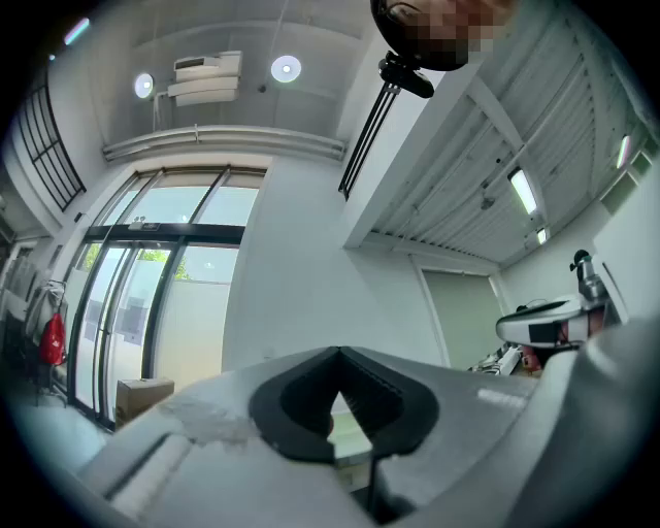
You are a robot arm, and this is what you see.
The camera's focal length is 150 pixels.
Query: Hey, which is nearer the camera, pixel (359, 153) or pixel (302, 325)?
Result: pixel (302, 325)
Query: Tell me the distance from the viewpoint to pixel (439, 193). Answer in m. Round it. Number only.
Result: 1.5
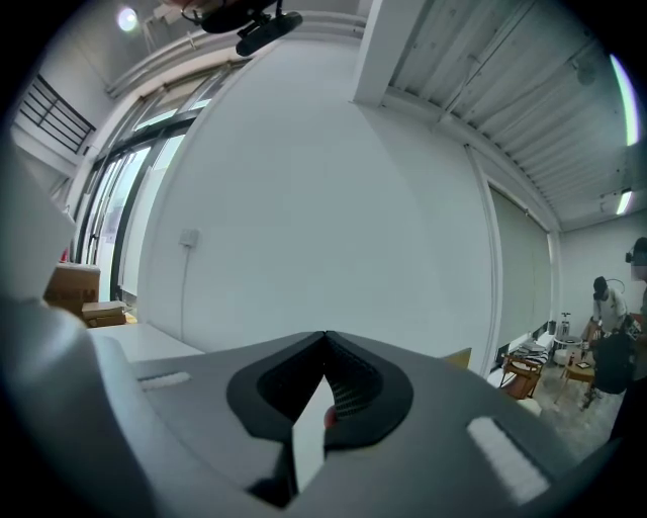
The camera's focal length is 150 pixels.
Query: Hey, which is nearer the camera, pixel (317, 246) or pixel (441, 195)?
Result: pixel (317, 246)
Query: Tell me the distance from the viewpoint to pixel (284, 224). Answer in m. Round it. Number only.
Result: 0.7
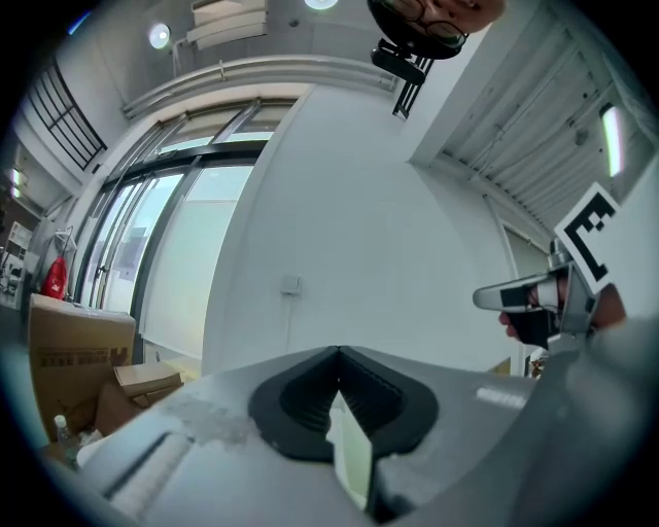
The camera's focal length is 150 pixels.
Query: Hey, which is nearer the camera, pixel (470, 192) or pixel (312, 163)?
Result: pixel (312, 163)
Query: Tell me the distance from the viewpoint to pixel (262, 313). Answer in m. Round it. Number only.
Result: 0.6
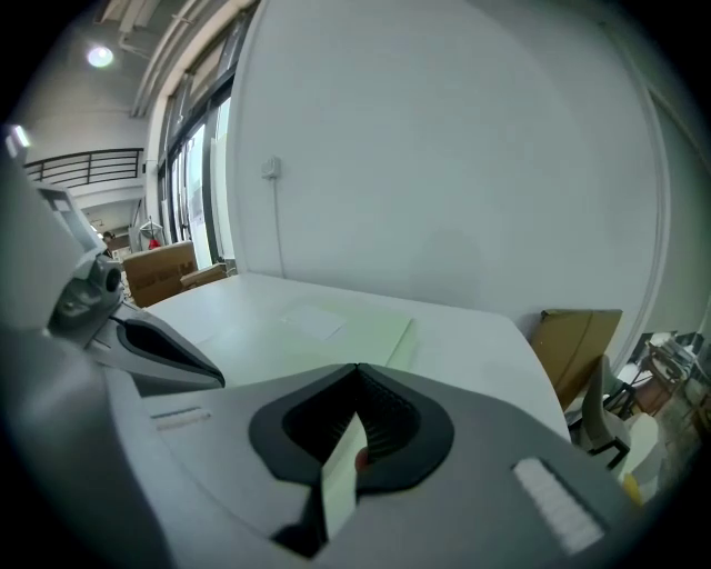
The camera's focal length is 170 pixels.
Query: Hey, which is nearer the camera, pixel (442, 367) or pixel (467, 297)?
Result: pixel (442, 367)
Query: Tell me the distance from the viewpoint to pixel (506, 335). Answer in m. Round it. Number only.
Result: 0.3
